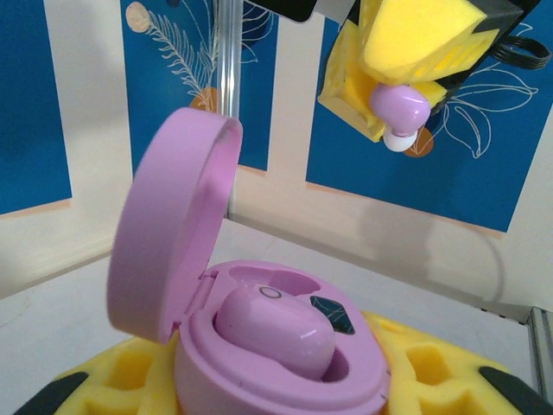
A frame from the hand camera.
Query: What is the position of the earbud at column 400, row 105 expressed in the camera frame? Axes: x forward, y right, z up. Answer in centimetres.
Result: 11.4, 4.1, 3.4
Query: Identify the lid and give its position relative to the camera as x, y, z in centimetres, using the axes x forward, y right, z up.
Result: 6.1, -1.8, 0.1
